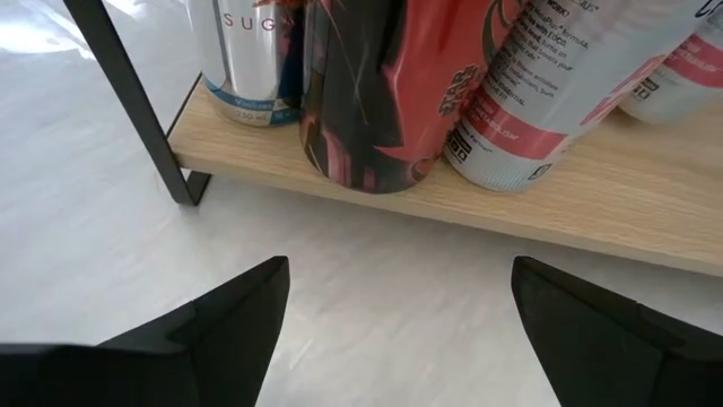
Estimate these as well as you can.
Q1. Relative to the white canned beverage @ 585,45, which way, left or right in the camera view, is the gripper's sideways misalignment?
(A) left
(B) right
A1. (A)

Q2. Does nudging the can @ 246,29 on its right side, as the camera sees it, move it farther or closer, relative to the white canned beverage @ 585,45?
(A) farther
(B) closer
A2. (A)

